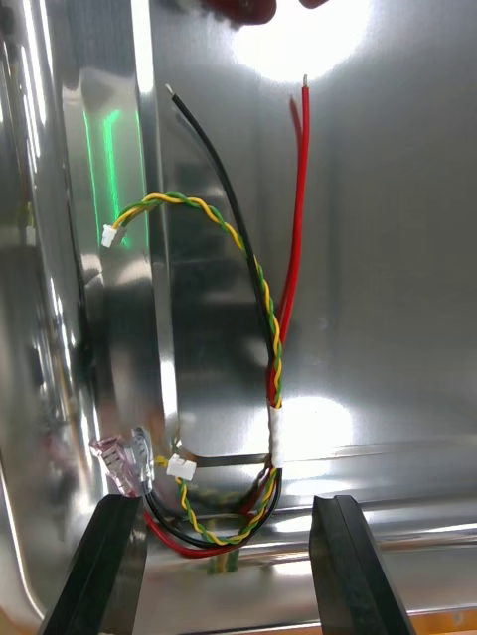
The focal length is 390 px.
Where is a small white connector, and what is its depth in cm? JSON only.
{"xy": [176, 466], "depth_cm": 13.9}
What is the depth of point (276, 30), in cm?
11.0
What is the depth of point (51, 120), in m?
0.110
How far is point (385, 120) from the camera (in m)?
0.118
